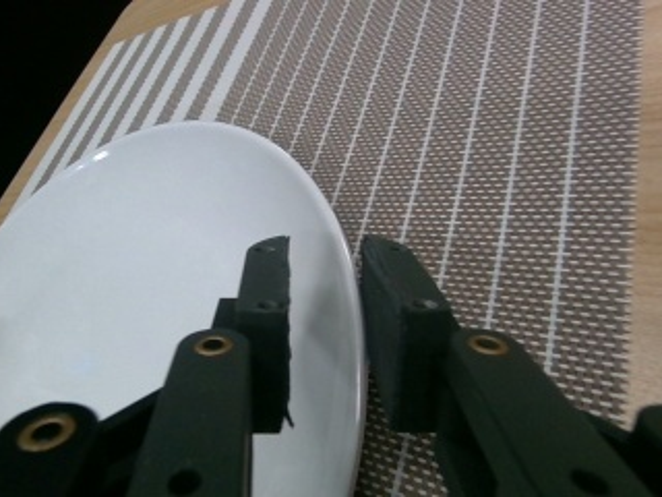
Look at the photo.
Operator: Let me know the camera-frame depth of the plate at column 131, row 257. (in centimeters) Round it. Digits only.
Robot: 17
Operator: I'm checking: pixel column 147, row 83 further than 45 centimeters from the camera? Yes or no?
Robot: no
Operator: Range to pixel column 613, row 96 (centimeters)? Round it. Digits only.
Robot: 12
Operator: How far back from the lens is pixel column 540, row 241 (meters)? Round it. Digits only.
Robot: 0.11
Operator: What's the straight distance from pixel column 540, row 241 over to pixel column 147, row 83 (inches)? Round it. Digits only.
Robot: 9
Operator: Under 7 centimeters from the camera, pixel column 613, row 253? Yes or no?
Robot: no
